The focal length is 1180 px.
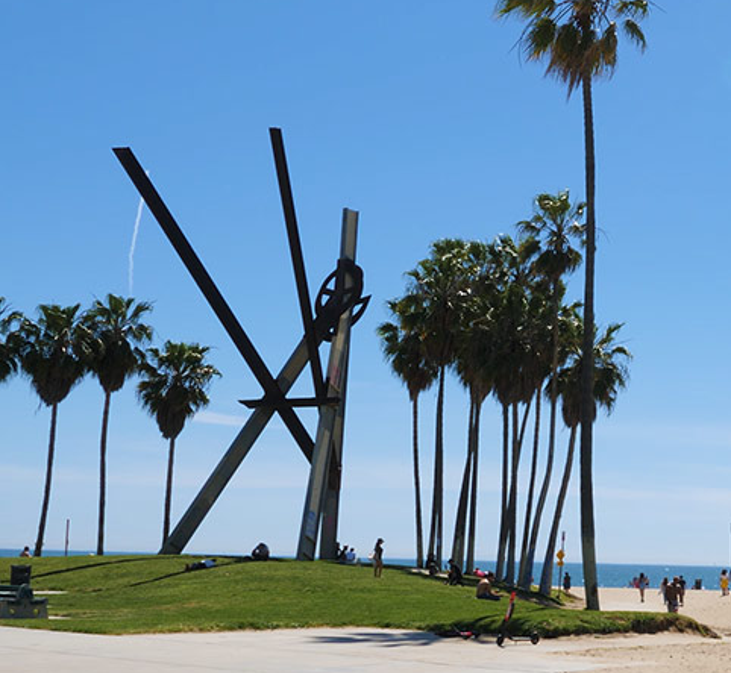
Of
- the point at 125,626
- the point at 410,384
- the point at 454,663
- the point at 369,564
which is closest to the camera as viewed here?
the point at 454,663

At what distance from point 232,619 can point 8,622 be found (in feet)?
15.5

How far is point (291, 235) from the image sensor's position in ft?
151

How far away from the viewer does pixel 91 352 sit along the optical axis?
62.2 m

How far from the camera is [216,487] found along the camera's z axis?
1841 inches

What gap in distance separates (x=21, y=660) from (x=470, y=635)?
10.1 meters

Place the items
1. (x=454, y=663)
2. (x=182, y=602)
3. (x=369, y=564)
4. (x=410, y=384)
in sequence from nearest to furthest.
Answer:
(x=454, y=663), (x=182, y=602), (x=369, y=564), (x=410, y=384)

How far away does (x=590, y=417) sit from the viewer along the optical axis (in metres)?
30.9

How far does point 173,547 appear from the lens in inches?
1891

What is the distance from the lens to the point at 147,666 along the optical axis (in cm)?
1720

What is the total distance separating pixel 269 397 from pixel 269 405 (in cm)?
31

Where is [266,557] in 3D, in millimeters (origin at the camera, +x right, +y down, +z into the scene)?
(-3878, 8627, 46325)

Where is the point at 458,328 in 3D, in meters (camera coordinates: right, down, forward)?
(4.44, -0.40, 56.10)

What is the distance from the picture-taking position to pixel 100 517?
62546 millimetres

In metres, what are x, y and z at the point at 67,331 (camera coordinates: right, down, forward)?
(-15.58, -0.27, 62.50)

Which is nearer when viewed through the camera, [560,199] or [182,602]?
[182,602]

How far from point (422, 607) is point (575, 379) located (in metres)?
30.9

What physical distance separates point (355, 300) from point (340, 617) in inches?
850

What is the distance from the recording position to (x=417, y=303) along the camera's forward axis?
5755 cm

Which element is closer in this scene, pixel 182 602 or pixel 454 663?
pixel 454 663

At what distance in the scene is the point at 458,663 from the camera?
19365mm

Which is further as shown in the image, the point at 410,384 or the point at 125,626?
the point at 410,384

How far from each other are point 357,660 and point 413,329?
40230mm
